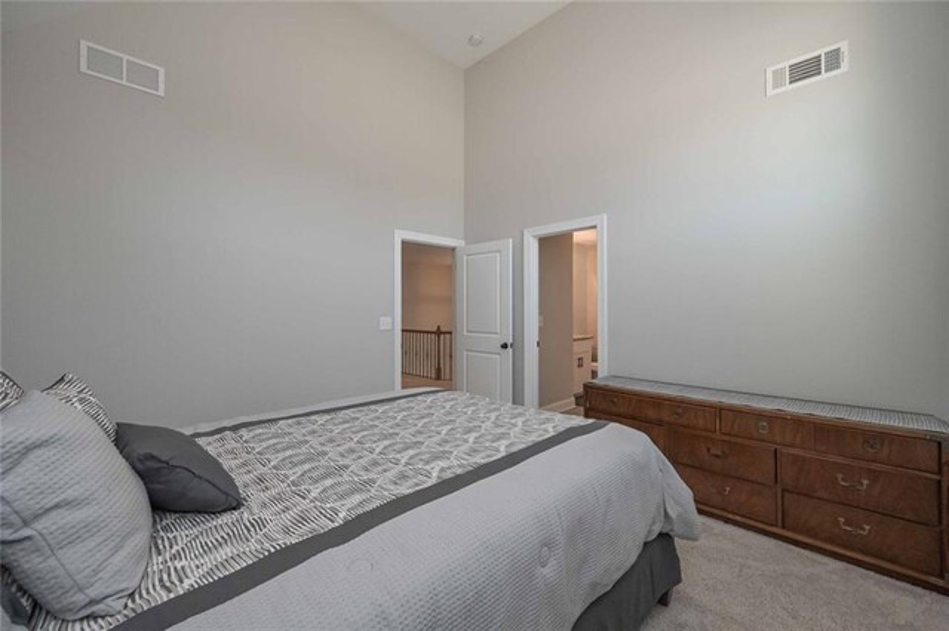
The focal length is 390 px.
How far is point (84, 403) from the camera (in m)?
1.146
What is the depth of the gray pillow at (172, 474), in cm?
106.3
